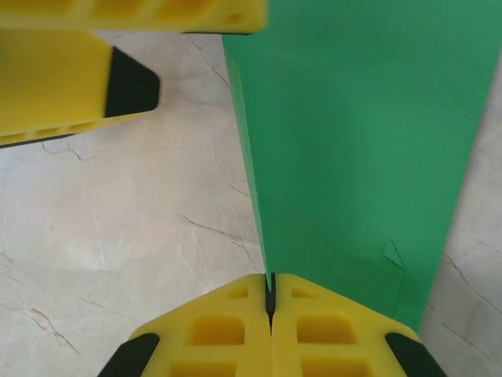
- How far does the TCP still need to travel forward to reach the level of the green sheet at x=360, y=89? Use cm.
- Around 5.3 centimeters to go.
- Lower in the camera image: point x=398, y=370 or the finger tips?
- Point x=398, y=370 is lower in the camera image.
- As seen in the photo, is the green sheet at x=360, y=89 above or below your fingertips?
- In the photo, the green sheet at x=360, y=89 is above the fingertips.
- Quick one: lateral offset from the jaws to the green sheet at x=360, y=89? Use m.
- Roughly 0.030 meters to the right.
